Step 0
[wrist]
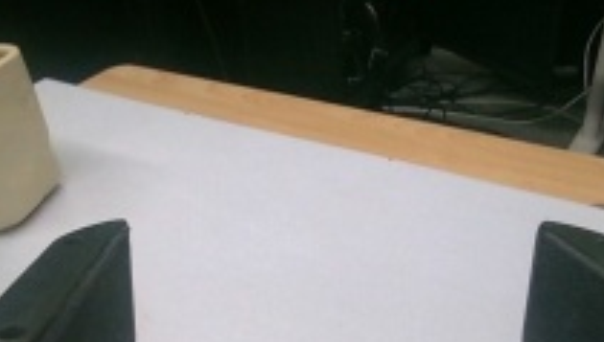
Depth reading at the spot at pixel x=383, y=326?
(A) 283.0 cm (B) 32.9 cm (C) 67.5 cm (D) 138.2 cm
(B) 32.9 cm
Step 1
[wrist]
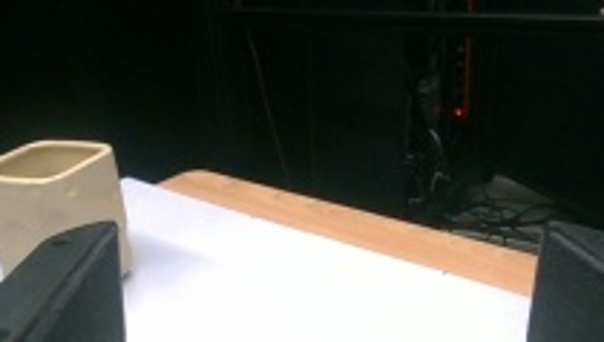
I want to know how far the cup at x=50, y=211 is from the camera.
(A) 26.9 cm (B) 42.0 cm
(B) 42.0 cm
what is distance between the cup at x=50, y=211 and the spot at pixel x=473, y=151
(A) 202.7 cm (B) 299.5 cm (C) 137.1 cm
(A) 202.7 cm
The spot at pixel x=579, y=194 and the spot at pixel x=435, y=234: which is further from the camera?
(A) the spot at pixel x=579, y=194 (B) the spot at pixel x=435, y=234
(A) the spot at pixel x=579, y=194
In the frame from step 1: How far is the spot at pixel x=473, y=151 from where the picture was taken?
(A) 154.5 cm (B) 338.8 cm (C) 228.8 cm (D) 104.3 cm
(C) 228.8 cm
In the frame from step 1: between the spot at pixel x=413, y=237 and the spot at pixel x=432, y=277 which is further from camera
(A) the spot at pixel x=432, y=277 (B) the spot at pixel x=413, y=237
(B) the spot at pixel x=413, y=237
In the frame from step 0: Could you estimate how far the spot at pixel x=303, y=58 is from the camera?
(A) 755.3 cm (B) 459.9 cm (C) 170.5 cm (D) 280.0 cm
(C) 170.5 cm
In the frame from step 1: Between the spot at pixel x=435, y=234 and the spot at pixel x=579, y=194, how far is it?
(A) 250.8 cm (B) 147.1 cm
(B) 147.1 cm
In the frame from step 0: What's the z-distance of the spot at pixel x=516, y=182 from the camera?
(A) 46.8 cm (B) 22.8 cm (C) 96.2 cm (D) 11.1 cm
(A) 46.8 cm
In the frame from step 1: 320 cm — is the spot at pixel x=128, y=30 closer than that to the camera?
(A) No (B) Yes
(B) Yes
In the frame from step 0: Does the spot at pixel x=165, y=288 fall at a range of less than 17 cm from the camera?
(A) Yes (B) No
(B) No
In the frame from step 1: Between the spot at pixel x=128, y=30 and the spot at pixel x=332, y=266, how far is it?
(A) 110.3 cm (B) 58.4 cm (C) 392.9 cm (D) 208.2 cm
(A) 110.3 cm
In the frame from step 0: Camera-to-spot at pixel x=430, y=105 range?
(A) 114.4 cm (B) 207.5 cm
(B) 207.5 cm
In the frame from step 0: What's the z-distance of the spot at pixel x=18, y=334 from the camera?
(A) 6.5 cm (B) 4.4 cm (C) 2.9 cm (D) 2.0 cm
(A) 6.5 cm
